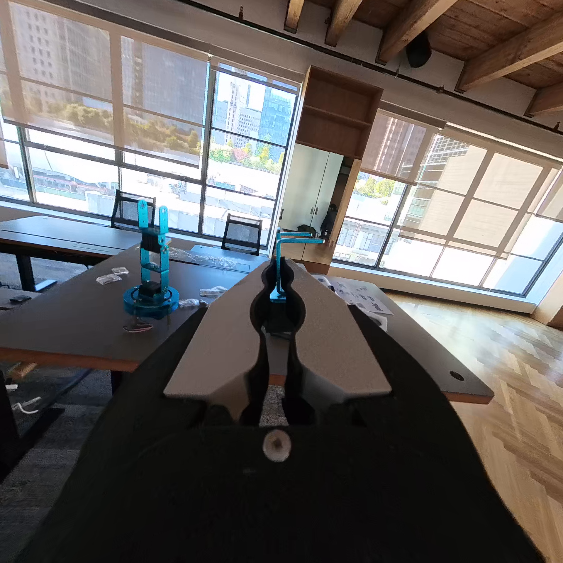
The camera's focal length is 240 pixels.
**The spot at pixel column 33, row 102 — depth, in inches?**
122.8 inches.

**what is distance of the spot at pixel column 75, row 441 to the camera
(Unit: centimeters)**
123.0 centimeters.

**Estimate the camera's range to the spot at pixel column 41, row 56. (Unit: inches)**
116.1 inches.

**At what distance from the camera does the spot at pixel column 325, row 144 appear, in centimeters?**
334.6 centimeters.

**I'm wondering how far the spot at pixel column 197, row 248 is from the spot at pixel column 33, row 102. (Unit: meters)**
3.218 meters.

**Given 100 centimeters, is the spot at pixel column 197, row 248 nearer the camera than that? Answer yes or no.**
No.

